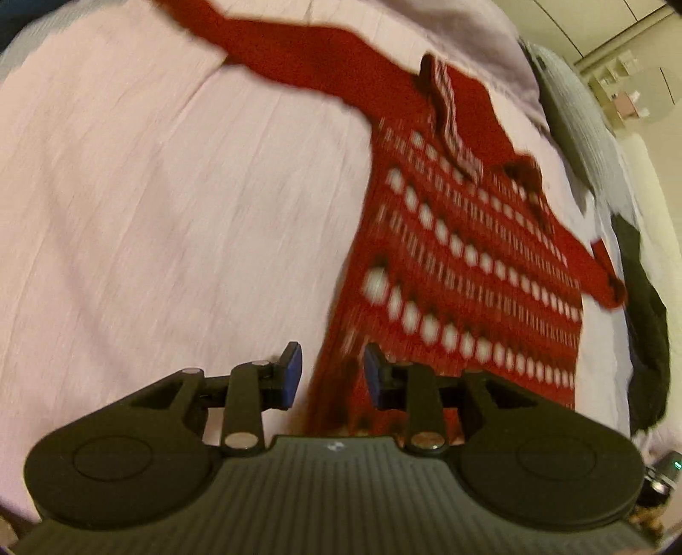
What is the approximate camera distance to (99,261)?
0.145 meters

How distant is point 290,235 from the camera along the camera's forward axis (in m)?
0.212

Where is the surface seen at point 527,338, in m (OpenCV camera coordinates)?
(0.211, 0.071, 0.301)

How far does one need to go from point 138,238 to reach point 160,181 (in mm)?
42

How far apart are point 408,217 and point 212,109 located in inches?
7.21

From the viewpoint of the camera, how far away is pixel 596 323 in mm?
458

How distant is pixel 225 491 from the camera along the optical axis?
0.148 feet

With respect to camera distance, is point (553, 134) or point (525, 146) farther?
point (553, 134)

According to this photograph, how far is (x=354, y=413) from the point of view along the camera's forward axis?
0.184 m

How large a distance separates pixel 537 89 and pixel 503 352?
624 mm

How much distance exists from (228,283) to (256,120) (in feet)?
0.443

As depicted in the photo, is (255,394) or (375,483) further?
(255,394)

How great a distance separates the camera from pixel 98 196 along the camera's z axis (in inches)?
6.04

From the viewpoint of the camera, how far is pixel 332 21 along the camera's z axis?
1.077 ft

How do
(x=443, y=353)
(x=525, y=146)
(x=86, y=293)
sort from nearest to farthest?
(x=86, y=293)
(x=443, y=353)
(x=525, y=146)

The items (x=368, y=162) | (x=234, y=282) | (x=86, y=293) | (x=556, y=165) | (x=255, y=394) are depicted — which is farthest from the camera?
(x=556, y=165)

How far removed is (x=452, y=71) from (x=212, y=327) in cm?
45.3

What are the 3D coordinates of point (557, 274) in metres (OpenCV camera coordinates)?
(0.325, 0.000, 0.387)

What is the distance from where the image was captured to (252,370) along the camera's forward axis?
96 mm

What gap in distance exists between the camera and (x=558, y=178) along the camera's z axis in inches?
21.64

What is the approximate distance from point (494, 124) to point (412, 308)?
34.5cm

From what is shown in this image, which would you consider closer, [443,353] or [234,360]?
[234,360]

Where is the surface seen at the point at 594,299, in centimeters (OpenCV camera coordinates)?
(51.5, 5.0, 47.9)
